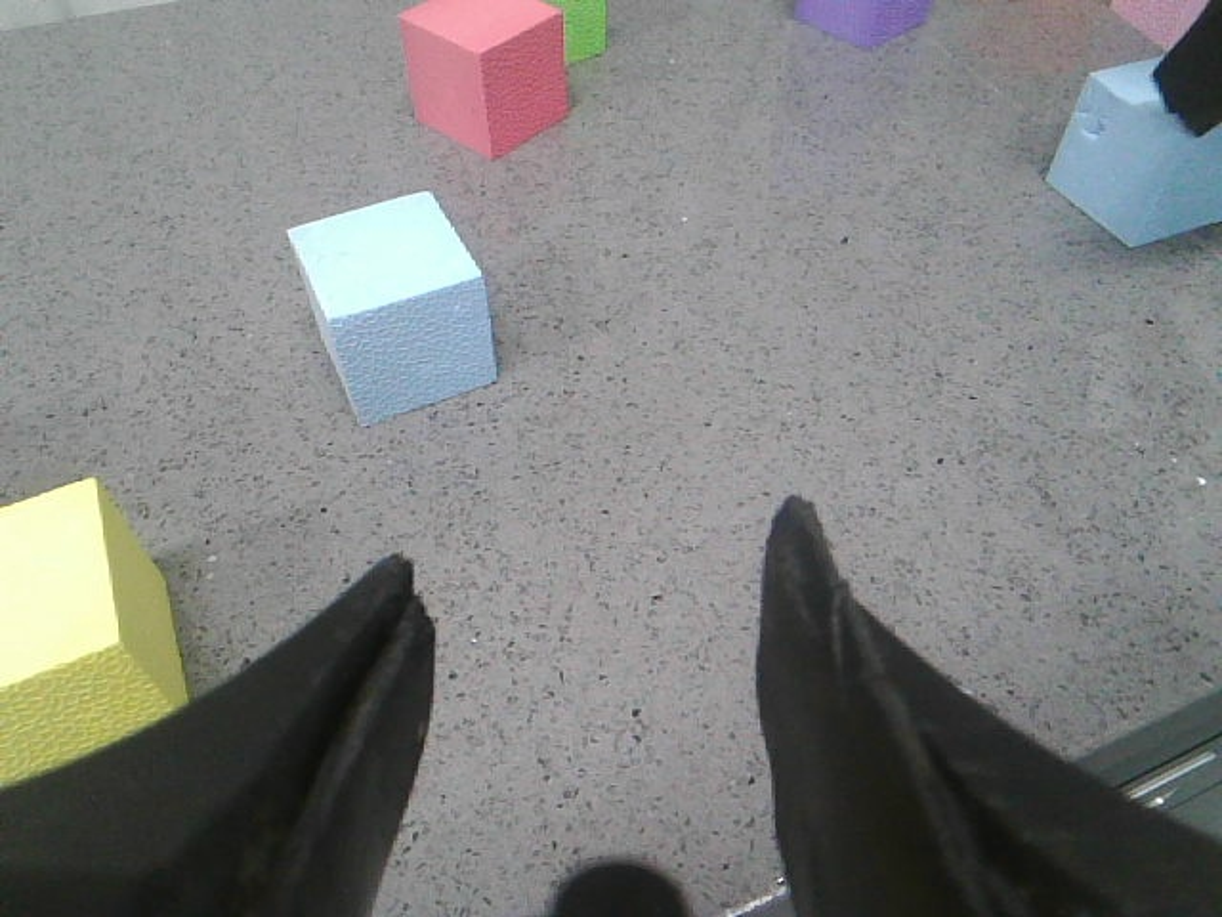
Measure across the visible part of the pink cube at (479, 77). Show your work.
Actual size ≈ 8.3 cm
Edge pixels: (409, 82), (564, 72)
Size in pixels = √((564 - 409)² + (82 - 72)²) = 155 px
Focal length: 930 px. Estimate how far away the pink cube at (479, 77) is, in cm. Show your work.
Distance from the camera = focal length × actual size / size in pixels = 930 × 8.3 / 155 = 49.8 cm
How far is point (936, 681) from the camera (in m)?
0.086
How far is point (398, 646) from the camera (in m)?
0.102
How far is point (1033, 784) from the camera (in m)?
0.071
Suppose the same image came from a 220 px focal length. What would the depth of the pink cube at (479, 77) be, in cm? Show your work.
Distance from the camera = focal length × actual size / size in pixels = 220 × 8.3 / 155 = 11.8 cm
